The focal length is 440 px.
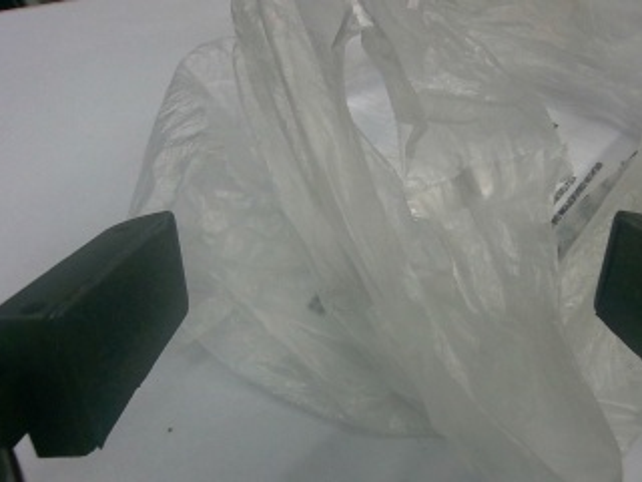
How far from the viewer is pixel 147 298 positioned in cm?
7.9

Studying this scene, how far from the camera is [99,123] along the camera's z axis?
25.2 cm

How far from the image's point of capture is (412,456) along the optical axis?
133 mm

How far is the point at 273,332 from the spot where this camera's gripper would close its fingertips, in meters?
0.076

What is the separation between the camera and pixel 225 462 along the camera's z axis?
133mm

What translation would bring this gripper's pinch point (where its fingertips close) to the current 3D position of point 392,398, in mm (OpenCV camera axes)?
(10, 58, 39)

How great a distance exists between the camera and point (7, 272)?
0.592 feet

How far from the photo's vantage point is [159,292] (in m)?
0.083

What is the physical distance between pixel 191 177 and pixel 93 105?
0.403ft

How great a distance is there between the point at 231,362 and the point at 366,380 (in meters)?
0.047

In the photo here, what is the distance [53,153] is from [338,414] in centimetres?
19.6

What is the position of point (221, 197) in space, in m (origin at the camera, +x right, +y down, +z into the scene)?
(-0.041, -0.018, 0.187)

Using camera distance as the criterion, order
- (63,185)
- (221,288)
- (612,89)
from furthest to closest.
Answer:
1. (612,89)
2. (63,185)
3. (221,288)

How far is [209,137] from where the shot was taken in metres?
0.191

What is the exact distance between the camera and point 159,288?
0.272 feet

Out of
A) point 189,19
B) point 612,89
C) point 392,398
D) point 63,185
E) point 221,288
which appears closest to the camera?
point 392,398

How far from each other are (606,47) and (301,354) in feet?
0.911

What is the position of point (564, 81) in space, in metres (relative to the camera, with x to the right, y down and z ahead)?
(0.160, -0.105, 0.271)

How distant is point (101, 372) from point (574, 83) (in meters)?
0.309

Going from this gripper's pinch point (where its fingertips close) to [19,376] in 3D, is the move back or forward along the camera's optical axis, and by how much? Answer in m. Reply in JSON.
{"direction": "back", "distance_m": 0.048}

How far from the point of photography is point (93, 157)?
0.232m

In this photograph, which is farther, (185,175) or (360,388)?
(185,175)

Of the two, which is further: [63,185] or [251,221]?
[63,185]

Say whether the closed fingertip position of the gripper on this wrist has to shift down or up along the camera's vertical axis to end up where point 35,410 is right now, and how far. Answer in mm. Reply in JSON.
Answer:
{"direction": "down", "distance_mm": 27}

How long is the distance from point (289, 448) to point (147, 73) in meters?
0.255

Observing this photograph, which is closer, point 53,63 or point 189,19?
point 53,63

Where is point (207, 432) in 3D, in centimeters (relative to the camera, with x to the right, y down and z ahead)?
(-3.5, 6.0, 13.9)
